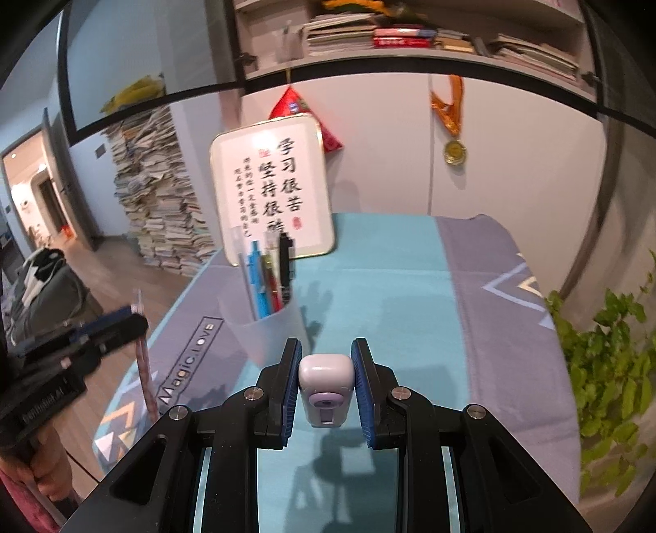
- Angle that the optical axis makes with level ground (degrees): 38°
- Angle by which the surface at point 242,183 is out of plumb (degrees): 25°
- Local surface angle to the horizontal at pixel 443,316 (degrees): 0°
